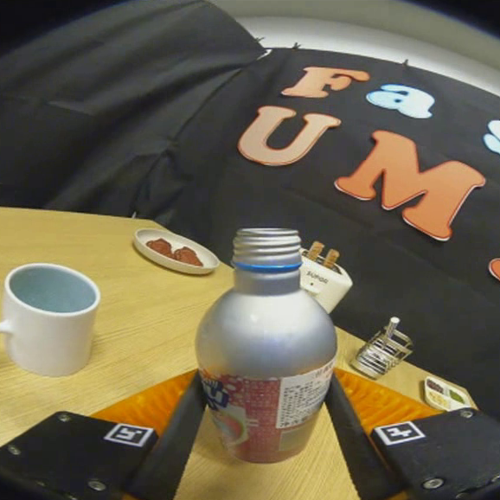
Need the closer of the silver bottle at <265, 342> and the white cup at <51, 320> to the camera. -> The silver bottle.
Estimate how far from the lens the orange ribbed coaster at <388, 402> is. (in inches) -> Approximately 3.9 inches.
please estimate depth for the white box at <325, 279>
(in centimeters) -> Approximately 47.4 centimeters.
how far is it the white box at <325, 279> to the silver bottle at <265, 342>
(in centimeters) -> Approximately 39.0 centimeters.
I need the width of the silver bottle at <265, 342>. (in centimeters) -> Approximately 5.9 centimeters.
